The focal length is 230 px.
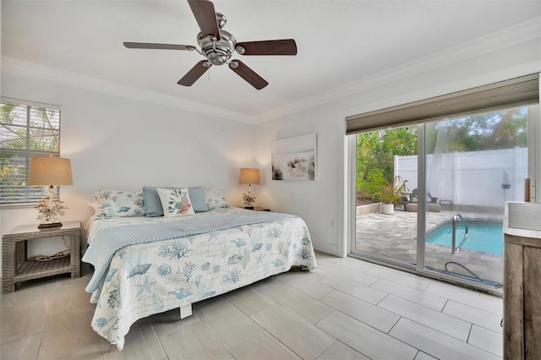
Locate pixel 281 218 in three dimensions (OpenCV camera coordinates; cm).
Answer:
(14, 46, 269)

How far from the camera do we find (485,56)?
2139 mm

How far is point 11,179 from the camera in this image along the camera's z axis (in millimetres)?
2555

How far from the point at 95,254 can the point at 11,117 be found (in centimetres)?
210

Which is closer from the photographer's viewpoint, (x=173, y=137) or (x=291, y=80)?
(x=291, y=80)

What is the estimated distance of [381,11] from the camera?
177 centimetres

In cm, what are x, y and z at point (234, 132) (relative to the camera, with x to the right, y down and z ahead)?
(-71, -95, 447)

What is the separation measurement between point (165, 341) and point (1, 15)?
2895 mm

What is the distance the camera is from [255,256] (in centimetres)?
230

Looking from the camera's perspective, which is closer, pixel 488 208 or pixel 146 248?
pixel 146 248

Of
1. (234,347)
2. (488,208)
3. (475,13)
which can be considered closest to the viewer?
(234,347)

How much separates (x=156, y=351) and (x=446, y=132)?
3366 mm

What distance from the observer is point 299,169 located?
12.5ft

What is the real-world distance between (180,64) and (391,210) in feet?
10.6

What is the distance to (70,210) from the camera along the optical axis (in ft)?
9.34

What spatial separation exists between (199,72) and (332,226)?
2661 mm

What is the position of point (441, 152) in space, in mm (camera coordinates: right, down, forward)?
(1957, -314, 2572)

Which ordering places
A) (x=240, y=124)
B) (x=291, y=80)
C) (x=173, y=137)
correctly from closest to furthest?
(x=291, y=80), (x=173, y=137), (x=240, y=124)

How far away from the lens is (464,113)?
2252mm

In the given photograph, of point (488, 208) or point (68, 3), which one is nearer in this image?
point (68, 3)

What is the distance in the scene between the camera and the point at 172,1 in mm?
1677

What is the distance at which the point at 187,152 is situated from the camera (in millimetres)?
3846

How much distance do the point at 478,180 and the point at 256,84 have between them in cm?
252
